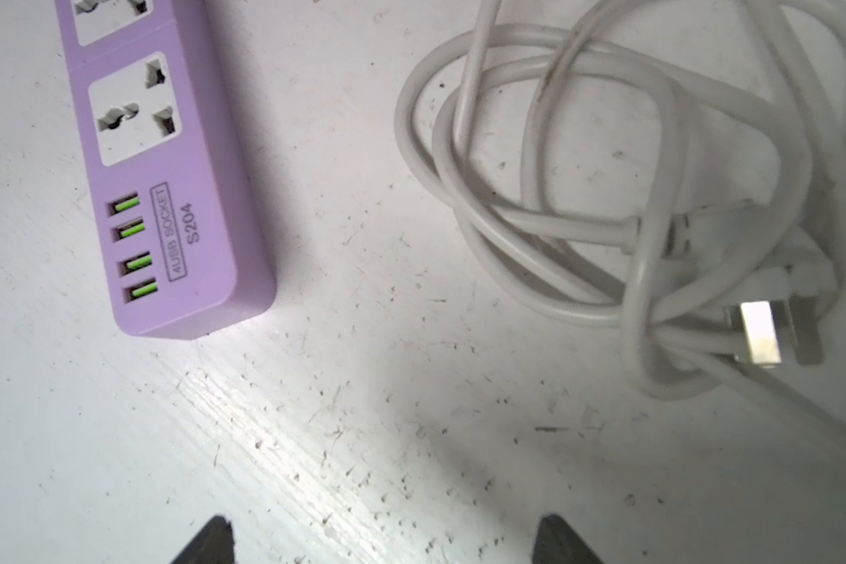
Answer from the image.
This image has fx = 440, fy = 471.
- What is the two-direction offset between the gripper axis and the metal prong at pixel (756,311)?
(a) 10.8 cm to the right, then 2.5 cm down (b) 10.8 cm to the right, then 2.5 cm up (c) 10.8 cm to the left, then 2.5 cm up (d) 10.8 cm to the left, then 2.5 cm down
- (b)
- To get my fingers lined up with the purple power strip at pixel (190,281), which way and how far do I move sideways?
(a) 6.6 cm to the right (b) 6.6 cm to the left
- (b)
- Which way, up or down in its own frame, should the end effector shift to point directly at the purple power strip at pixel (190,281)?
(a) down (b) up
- (b)
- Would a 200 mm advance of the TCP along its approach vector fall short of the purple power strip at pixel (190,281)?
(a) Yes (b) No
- (b)
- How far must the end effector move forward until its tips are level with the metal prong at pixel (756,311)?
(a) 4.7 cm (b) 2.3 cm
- (a)
